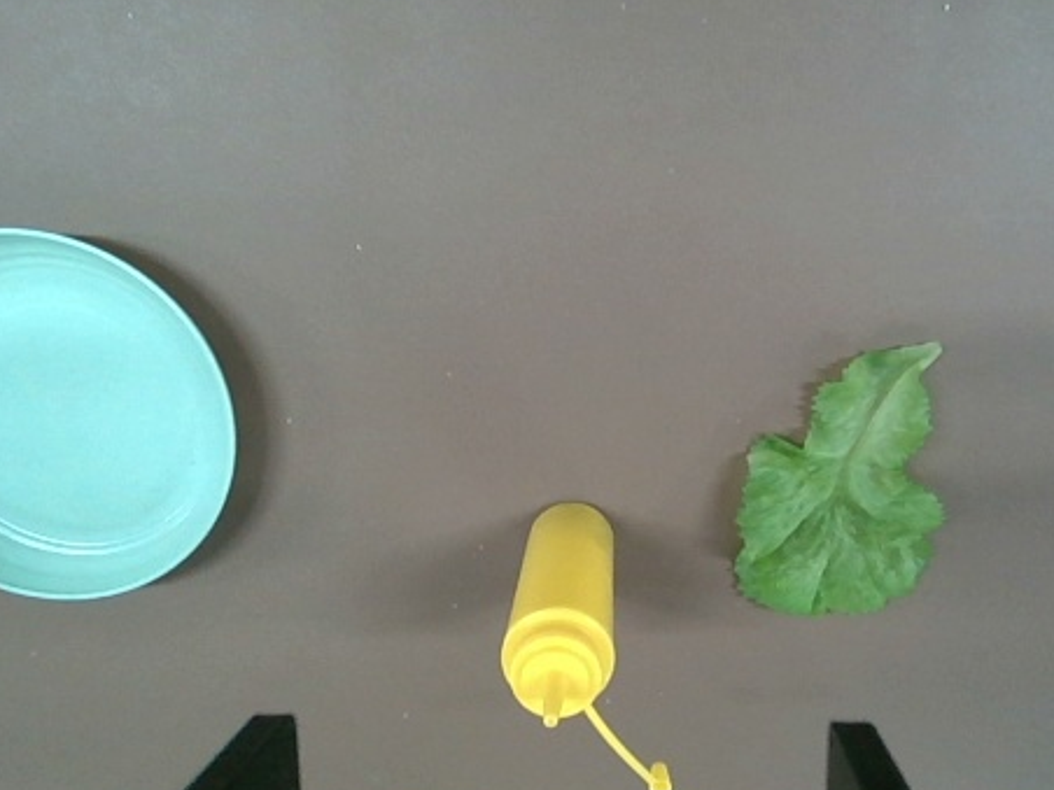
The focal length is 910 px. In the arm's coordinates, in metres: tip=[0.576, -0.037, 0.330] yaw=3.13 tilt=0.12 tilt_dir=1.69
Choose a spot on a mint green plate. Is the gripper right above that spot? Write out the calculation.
Mint green plate: pixel (57, 427)
Spot straight below the gripper: (594, 380)
Offset right in the image ≈ -0.289 m
Offset up in the image ≈ -0.019 m
Image right, in the arm's axes = (cos(yaw), sin(yaw)) = (cos(3.13), sin(3.13)) = (-1.000, 0.012)
Image up, in the arm's axes = (-sin(yaw), cos(yaw)) = (-0.012, -1.000)
Move = offset right * image right + offset up * image up = -0.289 * (-1.000, 0.012) + (-0.019) * (-0.012, -1.000) = (0.289, 0.016) m
Target = tip + move = (0.576, -0.037) + (0.289, 0.016) = (0.865, -0.021) m
Distance to move = sqrt(0.289^2 + 0.016^2) = 0.289 m
Lined up (within 0.02 m)? 0.289 >= 0.02, so no
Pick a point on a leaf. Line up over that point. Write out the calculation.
Leaf: pixel (835, 520)
Spot straight below the gripper: (594, 380)
Offset right in the image ≈ 0.133 m
Offset up in the image ≈ -0.080 m
Image right, in the arm's axes = (cos(yaw), sin(yaw)) = (cos(3.13), sin(3.13)) = (-1.000, 0.012)
Image up, in the arm's axes = (-sin(yaw), cos(yaw)) = (-0.012, -1.000)
Move = offset right * image right + offset up * image up = 0.133 * (-1.000, 0.012) + (-0.080) * (-0.012, -1.000) = (-0.132, 0.082) m
Target = tip + move = (0.576, -0.037) + (-0.132, 0.082) = (0.444, 0.045) m
Distance to move = sqrt((-0.132)^2 + 0.082^2) = 0.155 m
Lined up already (within 0.02 m)? 0.155 >= 0.02, so no
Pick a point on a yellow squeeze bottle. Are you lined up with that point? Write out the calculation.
Yellow squeeze bottle: pixel (560, 637)
Spot straight below the gripper: (594, 380)
Offset right in the image ≈ -0.013 m
Offset up in the image ≈ -0.078 m
Image right, in the arm's axes = (cos(yaw), sin(yaw)) = (cos(3.13), sin(3.13)) = (-1.000, 0.012)
Image up, in the arm's axes = (-sin(yaw), cos(yaw)) = (-0.012, -1.000)
Move = offset right * image right + offset up * image up = -0.013 * (-1.000, 0.012) + (-0.078) * (-0.012, -1.000) = (0.014, 0.078) m
Target = tip + move = (0.576, -0.037) + (0.014, 0.078) = (0.590, 0.041) m
Distance to move = sqrt(0.014^2 + 0.078^2) = 0.079 m
Lined up (within 0.02 m)? 0.079 >= 0.02, so no
